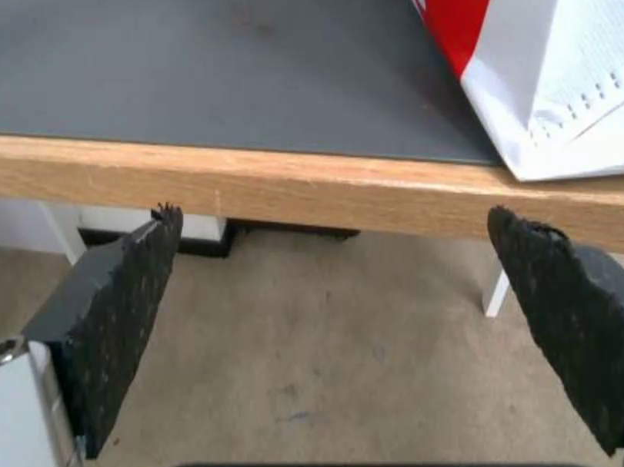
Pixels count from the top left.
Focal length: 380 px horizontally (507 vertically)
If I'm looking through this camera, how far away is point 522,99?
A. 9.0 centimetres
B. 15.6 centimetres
B. 15.6 centimetres
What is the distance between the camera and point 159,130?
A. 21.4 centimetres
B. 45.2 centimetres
A. 21.4 centimetres
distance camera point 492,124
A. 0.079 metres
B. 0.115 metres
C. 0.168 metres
C. 0.168 metres
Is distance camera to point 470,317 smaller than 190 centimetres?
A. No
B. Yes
B. Yes
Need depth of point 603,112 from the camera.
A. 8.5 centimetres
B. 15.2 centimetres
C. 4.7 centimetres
B. 15.2 centimetres
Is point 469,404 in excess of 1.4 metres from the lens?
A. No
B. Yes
A. No
